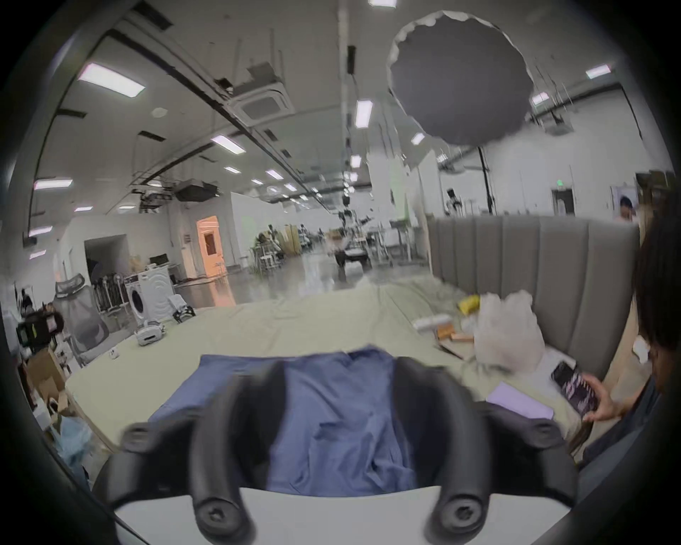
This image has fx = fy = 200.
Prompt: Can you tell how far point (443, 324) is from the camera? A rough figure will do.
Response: Approx. 2 ft

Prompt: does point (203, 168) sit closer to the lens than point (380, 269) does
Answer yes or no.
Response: No

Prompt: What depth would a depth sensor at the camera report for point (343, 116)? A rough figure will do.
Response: Approx. 16 ft

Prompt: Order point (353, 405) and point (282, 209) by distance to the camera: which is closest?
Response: Point (353, 405)

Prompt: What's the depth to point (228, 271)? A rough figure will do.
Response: Approx. 22 ft

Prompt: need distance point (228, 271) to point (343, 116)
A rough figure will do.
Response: Approx. 21 ft

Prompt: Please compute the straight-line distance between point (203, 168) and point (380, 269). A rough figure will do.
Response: Approx. 24 ft

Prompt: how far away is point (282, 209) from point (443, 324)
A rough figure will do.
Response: Approx. 26 ft

